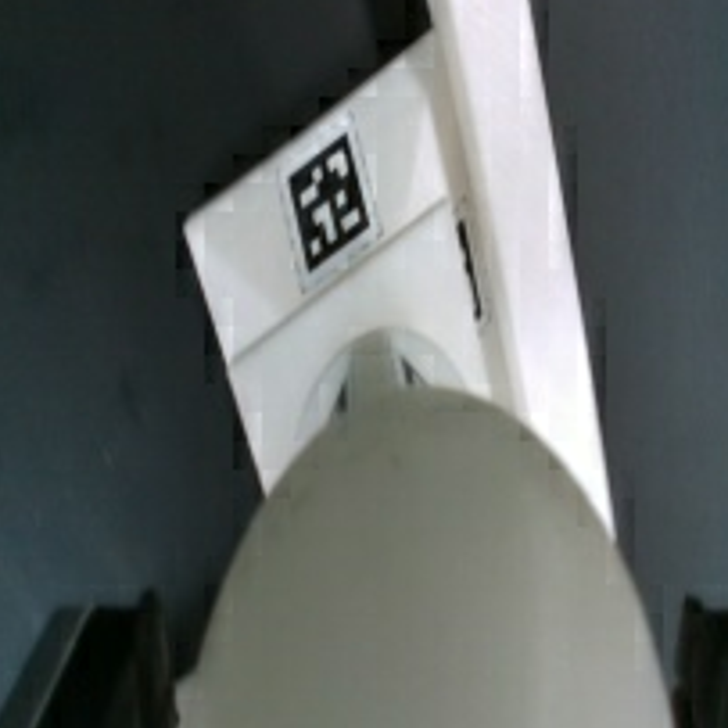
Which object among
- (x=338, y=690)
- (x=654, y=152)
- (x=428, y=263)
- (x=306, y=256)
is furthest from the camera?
(x=654, y=152)

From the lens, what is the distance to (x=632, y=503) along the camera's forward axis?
22.0 centimetres

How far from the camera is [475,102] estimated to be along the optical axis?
0.514ft

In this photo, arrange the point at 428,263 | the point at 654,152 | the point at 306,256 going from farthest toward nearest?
the point at 654,152
the point at 306,256
the point at 428,263

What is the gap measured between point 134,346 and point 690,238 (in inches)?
7.72

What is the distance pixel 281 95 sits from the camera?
0.18 metres

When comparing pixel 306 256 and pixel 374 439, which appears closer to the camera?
pixel 374 439

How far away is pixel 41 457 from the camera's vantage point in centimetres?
19.6

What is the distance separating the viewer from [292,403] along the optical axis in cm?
13.3

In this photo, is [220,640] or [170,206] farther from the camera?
[170,206]

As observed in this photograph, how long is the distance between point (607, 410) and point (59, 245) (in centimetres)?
19.3

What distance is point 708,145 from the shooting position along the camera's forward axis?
0.20 metres

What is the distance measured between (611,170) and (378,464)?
0.527 feet

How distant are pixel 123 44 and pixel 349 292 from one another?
0.10 meters

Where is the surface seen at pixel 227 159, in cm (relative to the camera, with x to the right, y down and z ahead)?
(-4.4, -3.7, 18.3)

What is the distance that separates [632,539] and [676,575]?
0.074 ft

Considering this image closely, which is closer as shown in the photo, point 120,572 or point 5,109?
point 5,109

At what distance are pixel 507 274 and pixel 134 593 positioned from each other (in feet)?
0.48

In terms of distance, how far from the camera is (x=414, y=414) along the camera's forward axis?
0.227 feet

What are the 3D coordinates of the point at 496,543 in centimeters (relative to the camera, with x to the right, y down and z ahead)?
(1.4, 1.1, 6.2)

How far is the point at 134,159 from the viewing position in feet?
0.59

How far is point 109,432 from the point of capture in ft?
0.64

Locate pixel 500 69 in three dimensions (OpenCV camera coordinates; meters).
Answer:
(0.038, -0.046, 0.155)
